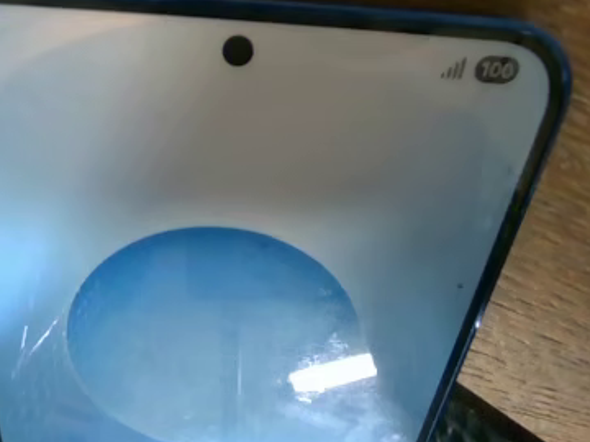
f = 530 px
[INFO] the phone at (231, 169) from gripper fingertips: 5.1 cm
